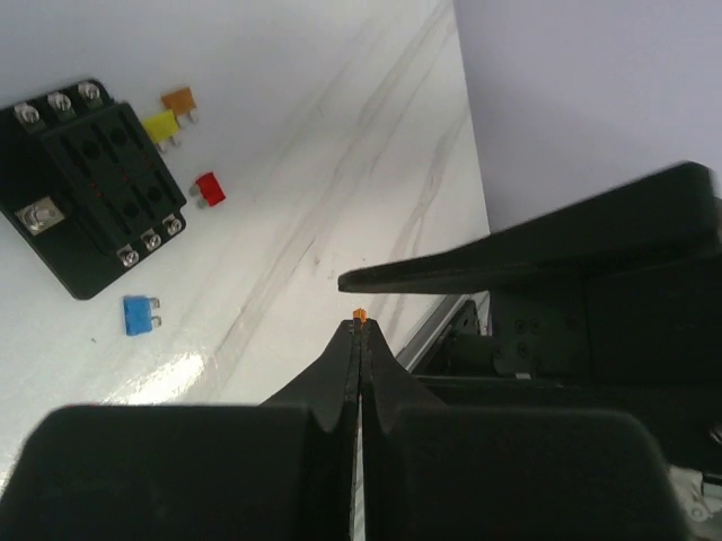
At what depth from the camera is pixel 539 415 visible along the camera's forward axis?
3.5cm

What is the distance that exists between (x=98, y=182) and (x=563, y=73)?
0.591 m

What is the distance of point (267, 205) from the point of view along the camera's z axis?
308 millimetres

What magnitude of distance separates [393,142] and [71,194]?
1.054ft

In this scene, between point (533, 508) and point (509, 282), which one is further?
point (509, 282)

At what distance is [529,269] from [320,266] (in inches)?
8.70

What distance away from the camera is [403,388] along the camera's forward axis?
88mm

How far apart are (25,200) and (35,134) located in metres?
0.028

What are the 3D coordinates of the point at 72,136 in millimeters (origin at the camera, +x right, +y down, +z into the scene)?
(-124, -58, 187)

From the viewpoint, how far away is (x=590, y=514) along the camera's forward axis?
0.031m

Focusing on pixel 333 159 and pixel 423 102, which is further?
pixel 423 102

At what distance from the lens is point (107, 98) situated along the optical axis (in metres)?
0.213

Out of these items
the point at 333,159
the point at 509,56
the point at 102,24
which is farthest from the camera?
the point at 509,56

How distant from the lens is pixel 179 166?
253 mm

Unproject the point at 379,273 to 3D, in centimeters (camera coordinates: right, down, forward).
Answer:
(0.7, 0.0, 16.6)

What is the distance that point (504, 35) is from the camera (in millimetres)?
591

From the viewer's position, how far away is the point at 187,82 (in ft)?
0.844

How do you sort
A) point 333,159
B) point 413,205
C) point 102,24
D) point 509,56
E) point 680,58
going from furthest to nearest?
point 509,56
point 680,58
point 413,205
point 333,159
point 102,24

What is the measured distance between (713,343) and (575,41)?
1.862 feet

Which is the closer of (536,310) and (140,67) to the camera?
(536,310)

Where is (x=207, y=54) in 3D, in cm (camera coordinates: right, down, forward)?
(-9.4, -13.3, 26.8)

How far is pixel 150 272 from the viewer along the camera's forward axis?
0.237 m
